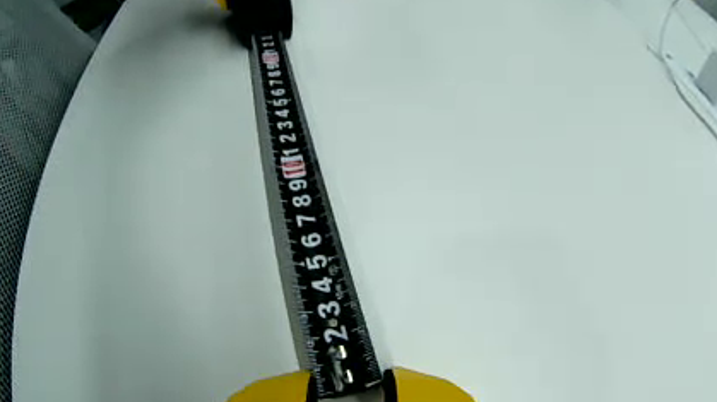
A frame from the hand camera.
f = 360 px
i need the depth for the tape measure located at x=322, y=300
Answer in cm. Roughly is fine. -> Roughly 13 cm from the viewpoint.
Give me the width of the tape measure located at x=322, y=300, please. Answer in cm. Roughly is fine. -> I'd estimate 3 cm.
